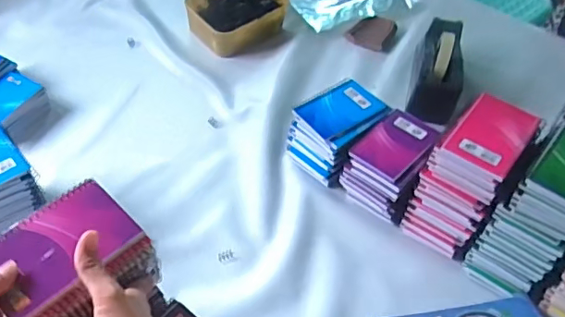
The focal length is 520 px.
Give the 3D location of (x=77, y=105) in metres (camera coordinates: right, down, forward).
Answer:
(-0.430, -0.112, 1.048)

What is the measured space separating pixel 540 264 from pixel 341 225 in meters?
0.28

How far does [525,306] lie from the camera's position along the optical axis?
2.600ft

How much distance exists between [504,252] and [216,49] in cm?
70.2

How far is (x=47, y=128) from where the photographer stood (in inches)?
39.05

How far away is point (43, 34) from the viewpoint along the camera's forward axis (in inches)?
47.07

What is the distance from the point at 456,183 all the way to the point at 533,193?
0.09m

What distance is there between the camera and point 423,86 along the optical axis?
3.430 ft

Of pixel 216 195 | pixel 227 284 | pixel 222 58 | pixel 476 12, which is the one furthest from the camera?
pixel 476 12

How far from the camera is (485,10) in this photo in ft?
4.55

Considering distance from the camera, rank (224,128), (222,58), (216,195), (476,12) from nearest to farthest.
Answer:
(216,195), (224,128), (222,58), (476,12)

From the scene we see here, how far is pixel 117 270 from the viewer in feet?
1.41

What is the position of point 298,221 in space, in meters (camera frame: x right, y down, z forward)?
(0.024, 0.107, 0.892)

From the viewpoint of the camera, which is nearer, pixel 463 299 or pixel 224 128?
pixel 463 299

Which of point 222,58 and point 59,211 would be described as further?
point 222,58

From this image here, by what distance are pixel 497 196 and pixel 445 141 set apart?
0.329 feet

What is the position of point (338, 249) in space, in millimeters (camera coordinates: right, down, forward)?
(88, 148, 865)

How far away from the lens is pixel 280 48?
1204mm

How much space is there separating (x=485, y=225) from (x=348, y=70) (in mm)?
502

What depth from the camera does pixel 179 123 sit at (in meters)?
1.02

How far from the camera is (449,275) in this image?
0.85 m

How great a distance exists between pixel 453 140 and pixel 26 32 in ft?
3.25
